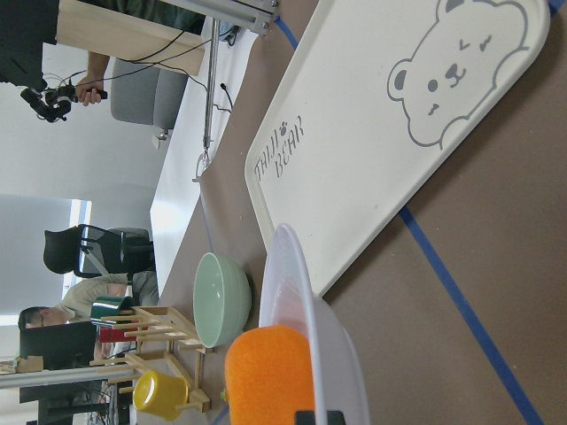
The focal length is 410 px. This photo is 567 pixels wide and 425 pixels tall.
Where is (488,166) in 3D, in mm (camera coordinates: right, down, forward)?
(140, -30, 279)

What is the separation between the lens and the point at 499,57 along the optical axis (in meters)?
0.274

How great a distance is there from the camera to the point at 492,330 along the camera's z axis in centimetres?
26.9

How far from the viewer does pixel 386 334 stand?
352 millimetres

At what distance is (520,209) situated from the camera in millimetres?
258

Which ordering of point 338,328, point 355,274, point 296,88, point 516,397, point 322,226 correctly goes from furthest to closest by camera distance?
point 296,88 > point 322,226 > point 355,274 > point 516,397 > point 338,328

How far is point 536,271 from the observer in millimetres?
247

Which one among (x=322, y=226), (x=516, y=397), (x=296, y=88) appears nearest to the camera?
(x=516, y=397)

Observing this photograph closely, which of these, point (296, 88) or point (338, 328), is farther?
point (296, 88)

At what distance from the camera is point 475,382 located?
27.7 cm

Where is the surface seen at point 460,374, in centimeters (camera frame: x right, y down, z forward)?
(12.4, 11.6, 28.7)

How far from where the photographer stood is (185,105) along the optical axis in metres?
1.092

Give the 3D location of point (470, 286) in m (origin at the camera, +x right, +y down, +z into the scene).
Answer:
(0.131, 0.053, 0.285)

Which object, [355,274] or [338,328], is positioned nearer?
[338,328]

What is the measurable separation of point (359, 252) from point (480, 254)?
0.121 meters

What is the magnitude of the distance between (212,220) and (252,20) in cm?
35.4

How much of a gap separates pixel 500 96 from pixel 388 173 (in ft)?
0.367

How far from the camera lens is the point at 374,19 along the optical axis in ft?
1.282

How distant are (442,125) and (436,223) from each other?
2.97 inches

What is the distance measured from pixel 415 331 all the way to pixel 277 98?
0.349 meters

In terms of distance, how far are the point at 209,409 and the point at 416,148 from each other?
596mm

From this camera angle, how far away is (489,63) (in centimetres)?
28.0

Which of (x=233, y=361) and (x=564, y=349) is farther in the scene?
(x=564, y=349)
